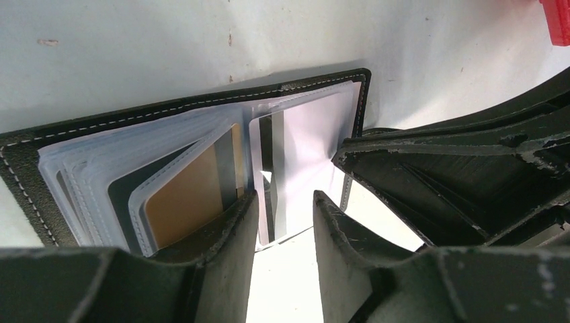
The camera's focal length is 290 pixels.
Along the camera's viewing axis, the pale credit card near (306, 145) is 6 inches out.
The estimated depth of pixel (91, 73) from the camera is 4 inches.
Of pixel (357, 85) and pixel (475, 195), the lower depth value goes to pixel (475, 195).
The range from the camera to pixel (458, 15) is 7 inches.
